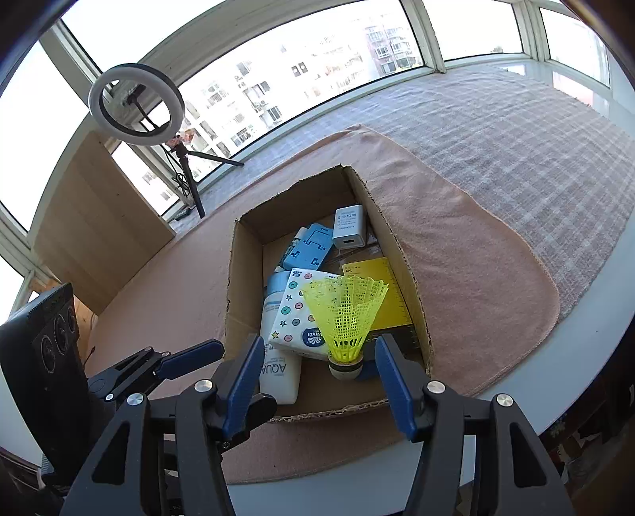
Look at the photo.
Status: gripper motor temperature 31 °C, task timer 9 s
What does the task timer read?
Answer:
The task timer reads 9 s.
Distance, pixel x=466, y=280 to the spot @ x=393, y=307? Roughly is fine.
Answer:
3 inches
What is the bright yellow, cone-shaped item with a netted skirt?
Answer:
A badminton shuttlecock
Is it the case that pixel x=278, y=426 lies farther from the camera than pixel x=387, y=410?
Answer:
yes
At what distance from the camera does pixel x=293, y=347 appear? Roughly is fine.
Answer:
7 inches
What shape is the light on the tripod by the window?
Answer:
A round ring
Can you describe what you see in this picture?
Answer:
An open cardboard box of small items sits on a pinkish cloth near large windows, with a ring light on a tripod behind it and black and blue gripper jaws in front.
